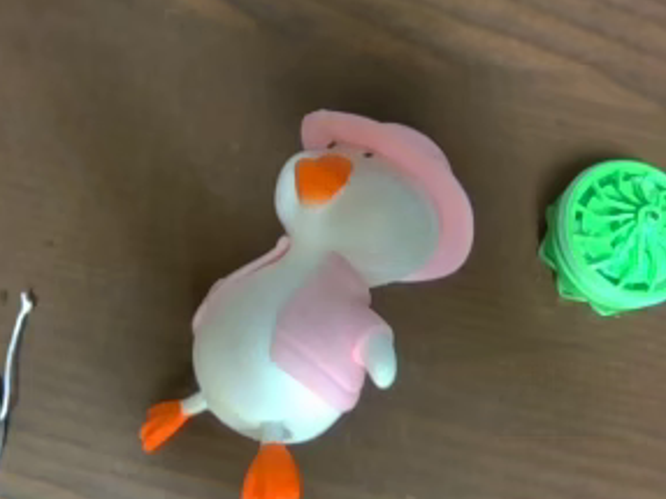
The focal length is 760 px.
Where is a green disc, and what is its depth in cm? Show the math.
Pixel: (620, 249)
Endpoints: (586, 170), (654, 305)
Span in pixels = sqrt((654 - 586)^2 + (305 - 170)^2) = 151 px
True span ≈ 5.1 cm
Depth = focal length * true span / span in pixels = 760 * 5.1 / 151 = 25.7 cm
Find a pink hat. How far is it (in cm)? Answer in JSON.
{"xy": [404, 147], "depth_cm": 22.5}
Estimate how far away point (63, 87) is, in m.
0.26
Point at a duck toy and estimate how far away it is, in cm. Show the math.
Pixel: (291, 346)
Endpoints: (246, 437), (417, 131)
Span in pixels = sqrt((417 - 246)^2 + (437 - 131)^2) = 351 px
True span ≈ 10.4 cm
Depth = focal length * true span / span in pixels = 760 * 10.4 / 351 = 22.5 cm
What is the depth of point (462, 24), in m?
0.29
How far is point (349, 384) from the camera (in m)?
0.22
